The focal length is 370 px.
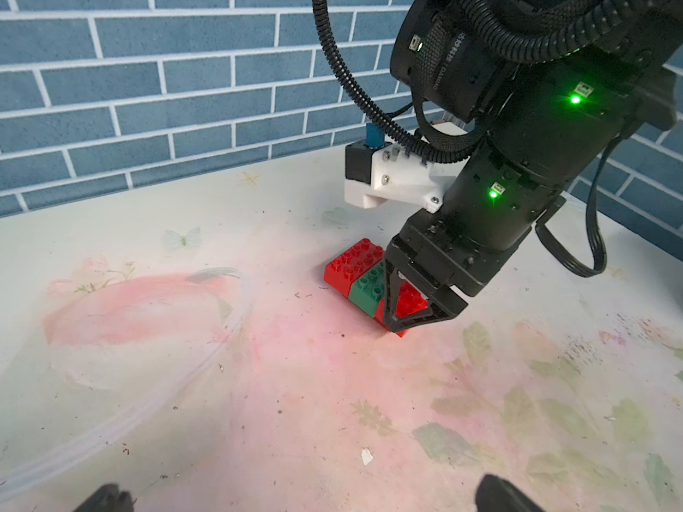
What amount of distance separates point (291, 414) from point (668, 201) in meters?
0.616

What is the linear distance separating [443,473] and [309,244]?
0.250m

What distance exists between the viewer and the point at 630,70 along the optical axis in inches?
6.99

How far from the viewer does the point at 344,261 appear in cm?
36.5

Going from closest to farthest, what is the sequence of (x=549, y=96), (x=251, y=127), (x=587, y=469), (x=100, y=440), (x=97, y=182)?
(x=549, y=96) → (x=100, y=440) → (x=587, y=469) → (x=97, y=182) → (x=251, y=127)

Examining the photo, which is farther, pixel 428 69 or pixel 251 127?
pixel 251 127

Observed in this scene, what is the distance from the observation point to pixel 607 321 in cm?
42.9

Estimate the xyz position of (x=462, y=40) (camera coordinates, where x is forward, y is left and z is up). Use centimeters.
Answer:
(20.1, -6.0, 10.2)

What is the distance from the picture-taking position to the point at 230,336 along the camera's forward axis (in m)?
0.319

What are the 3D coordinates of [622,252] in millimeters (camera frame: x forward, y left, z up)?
(540, -373, 2)

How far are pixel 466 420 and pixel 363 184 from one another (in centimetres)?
20.0

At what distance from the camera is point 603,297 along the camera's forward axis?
1.500 ft

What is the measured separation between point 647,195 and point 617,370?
1.111ft

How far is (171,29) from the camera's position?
39.5 cm

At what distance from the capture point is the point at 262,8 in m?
0.443

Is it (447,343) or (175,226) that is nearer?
(447,343)

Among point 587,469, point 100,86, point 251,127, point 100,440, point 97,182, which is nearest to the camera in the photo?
point 100,440

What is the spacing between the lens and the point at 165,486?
229 millimetres

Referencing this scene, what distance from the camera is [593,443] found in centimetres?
32.1

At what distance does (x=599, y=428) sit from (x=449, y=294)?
0.662 feet

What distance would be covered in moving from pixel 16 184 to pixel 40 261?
0.381 ft

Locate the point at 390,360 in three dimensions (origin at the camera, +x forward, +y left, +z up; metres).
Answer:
(0.335, -0.042, -0.090)
